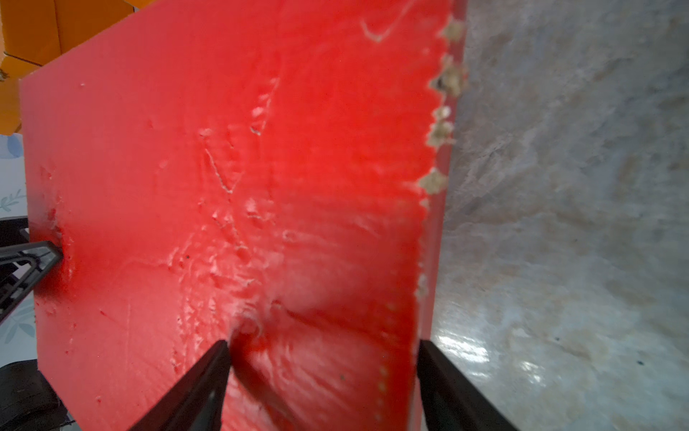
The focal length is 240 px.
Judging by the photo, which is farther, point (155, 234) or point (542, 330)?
point (542, 330)

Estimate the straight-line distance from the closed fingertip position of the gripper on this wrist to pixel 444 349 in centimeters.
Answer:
10.8

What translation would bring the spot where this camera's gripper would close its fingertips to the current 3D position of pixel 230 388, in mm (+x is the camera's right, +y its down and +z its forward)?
(-41, 15, 3)

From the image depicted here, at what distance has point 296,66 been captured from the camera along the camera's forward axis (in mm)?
68

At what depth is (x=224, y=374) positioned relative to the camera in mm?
88

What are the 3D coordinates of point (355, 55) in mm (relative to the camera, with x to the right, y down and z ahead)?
(7, -37, 60)

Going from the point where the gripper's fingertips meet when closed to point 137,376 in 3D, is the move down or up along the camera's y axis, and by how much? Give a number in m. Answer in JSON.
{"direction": "down", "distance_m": 0.034}

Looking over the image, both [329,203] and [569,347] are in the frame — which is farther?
[569,347]

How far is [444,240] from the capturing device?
0.522ft

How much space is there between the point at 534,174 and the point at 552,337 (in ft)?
0.28

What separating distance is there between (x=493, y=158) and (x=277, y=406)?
0.529ft

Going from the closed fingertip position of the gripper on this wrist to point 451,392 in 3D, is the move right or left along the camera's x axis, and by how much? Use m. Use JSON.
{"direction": "right", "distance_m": 0.035}

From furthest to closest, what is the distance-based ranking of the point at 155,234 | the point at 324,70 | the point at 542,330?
1. the point at 542,330
2. the point at 155,234
3. the point at 324,70

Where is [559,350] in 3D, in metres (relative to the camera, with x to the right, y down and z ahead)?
(0.129, 0.070, 0.134)

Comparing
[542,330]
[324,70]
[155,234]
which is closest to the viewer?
[324,70]

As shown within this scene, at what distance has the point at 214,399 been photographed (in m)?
0.08

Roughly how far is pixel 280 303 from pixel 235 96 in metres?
0.07

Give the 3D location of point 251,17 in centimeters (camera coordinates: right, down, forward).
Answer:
(-2.4, -5.7, 7.4)

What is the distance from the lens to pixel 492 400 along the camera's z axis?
5.95 inches

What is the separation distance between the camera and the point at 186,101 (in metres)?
0.09

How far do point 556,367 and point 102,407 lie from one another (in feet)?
0.94

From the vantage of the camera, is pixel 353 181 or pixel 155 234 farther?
pixel 155 234

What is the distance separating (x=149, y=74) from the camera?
103 millimetres

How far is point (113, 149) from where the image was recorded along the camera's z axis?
0.409 ft

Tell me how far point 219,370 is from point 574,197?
183 mm

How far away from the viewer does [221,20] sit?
8.0 centimetres

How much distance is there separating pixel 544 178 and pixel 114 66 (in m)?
0.23
